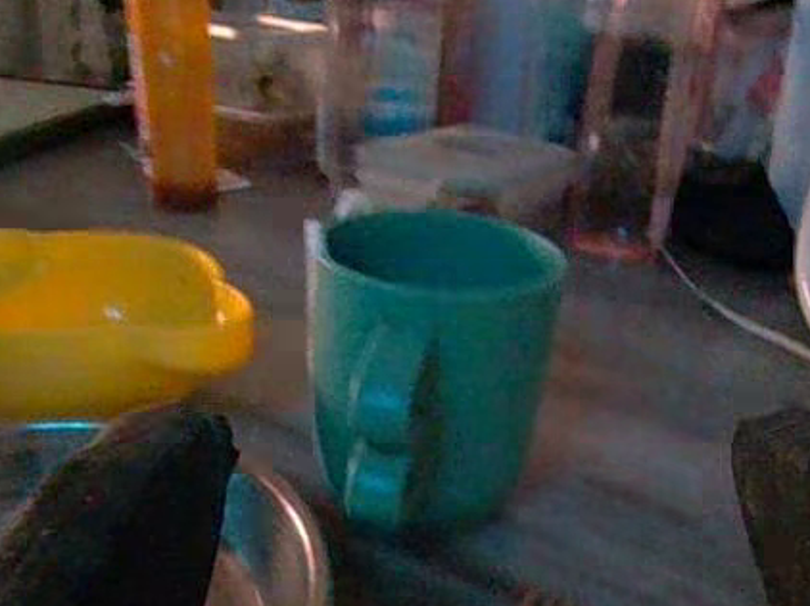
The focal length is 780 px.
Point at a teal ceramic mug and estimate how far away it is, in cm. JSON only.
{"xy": [432, 305], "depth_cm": 20.1}
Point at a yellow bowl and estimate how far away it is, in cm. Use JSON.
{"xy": [6, 340], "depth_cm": 24.0}
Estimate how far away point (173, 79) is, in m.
0.493
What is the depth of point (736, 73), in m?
0.521
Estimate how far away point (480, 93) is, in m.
0.675
